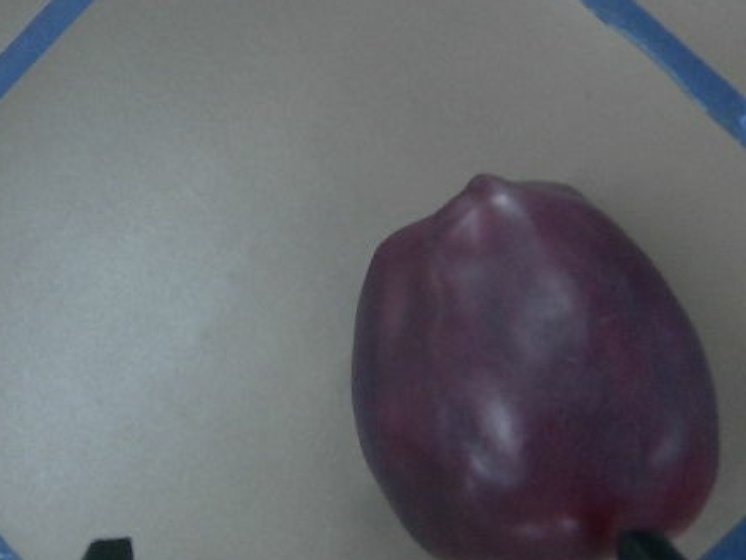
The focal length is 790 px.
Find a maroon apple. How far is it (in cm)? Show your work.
Location: (533, 396)
Opposite edges: (358, 434), (686, 315)
Span in the image = √((686 - 358)² + (434 - 315)²) = 349 px
Physical span ≈ 8.1 cm
Distance = focal length · physical span / span in the image = 790 · 8.1 / 349 = 18.3 cm
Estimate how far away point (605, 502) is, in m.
0.170
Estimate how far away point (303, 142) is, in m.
0.230
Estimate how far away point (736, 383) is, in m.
0.210
